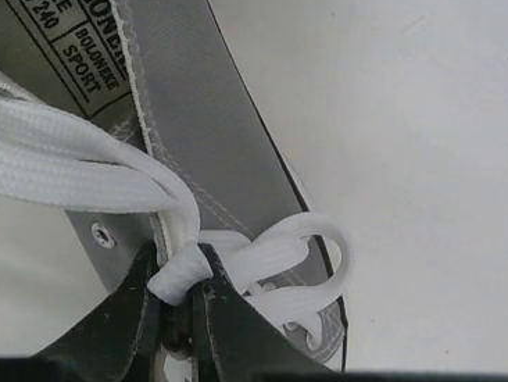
- Relative to the hand, does the grey sneaker fall on the left or right?
- Left.
- How far forward along the approach axis does the grey sneaker sit relative to the gripper's fingertips?
- 2.5 cm.
